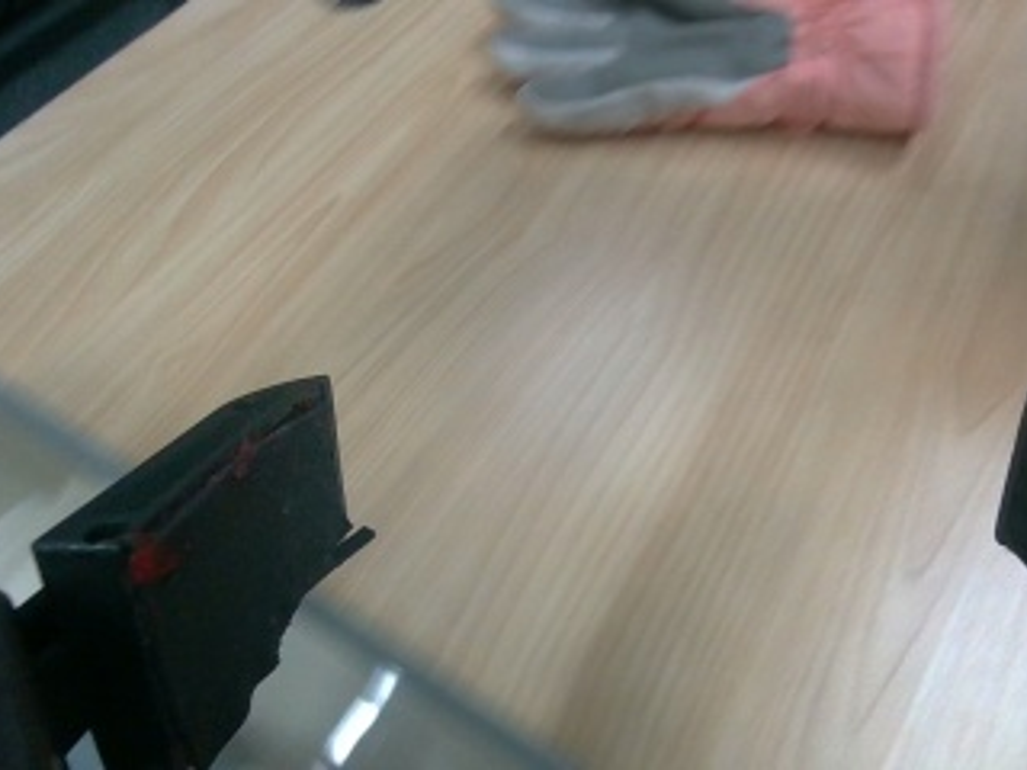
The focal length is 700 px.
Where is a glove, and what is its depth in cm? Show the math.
Position in the image: (627, 65)
Endpoints: (502, 67), (935, 67)
Size in the image = 935 − 502 = 433 px
Actual size ≈ 19.1 cm
Distance from the camera = focal length × actual size / size in the image = 700 × 19.1 / 433 = 30.9 cm
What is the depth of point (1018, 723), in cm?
20.1
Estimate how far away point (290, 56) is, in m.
0.381
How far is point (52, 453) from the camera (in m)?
0.263
